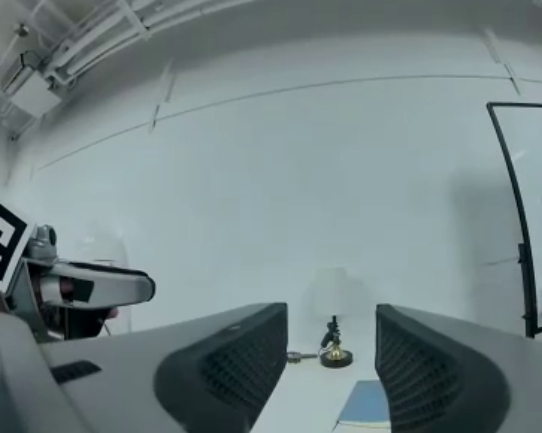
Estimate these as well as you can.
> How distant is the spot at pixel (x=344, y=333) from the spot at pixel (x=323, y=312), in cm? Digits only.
23.5
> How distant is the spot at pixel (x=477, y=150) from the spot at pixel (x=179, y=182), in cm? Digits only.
171.9
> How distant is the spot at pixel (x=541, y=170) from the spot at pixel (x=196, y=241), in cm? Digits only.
165.5
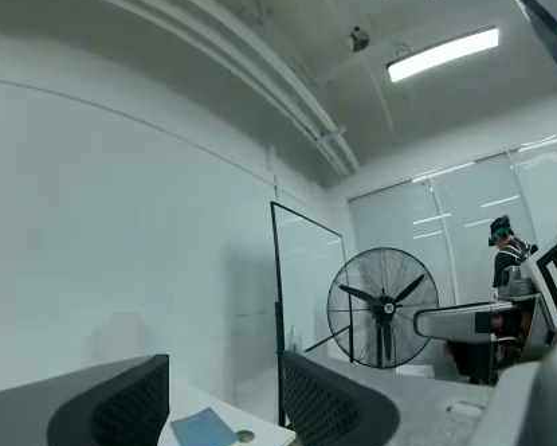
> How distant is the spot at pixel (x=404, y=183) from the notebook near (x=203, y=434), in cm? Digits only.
310.9
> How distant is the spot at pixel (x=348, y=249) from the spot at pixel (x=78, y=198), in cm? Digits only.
278.2
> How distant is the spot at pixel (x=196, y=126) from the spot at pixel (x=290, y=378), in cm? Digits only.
165.9
